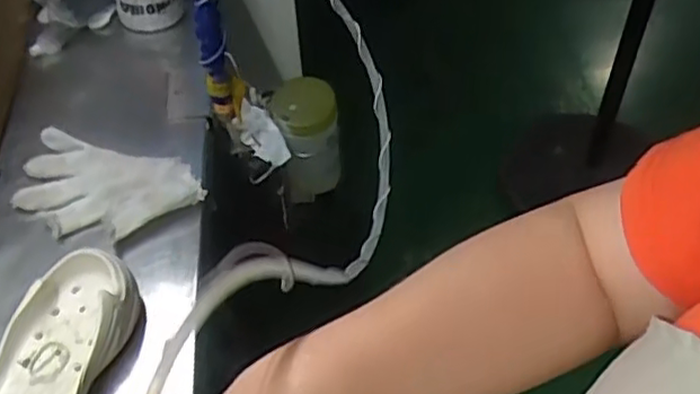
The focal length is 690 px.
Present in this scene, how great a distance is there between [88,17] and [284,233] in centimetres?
36.8

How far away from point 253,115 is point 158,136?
136 mm

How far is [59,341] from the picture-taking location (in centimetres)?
55.1

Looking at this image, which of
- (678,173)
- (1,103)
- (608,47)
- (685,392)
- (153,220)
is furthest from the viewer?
(608,47)

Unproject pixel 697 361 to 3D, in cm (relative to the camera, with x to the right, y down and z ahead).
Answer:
(10.9, 5.2, 21.8)

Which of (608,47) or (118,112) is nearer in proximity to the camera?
(118,112)

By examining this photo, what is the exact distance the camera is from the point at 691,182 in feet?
0.910

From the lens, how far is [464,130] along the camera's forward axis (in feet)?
5.593

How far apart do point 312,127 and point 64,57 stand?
1.044 feet

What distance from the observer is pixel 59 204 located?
665 mm

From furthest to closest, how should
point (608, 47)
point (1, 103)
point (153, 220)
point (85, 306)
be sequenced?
point (608, 47)
point (1, 103)
point (153, 220)
point (85, 306)

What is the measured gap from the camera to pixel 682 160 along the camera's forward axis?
28.7 cm

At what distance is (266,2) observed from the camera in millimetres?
1106

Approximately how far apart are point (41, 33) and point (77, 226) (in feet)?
1.030

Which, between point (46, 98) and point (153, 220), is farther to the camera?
point (46, 98)

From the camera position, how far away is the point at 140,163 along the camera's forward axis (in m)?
0.678

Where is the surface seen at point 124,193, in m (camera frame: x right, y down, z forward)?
(-0.213, -0.003, 0.653)

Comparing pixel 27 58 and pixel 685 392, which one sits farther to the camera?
pixel 27 58

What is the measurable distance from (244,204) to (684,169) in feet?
2.188

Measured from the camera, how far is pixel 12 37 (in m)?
0.790

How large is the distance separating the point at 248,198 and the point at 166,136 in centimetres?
12.7

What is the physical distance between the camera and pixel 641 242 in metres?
0.293

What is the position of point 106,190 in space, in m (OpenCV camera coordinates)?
(-0.234, -0.007, 0.665)
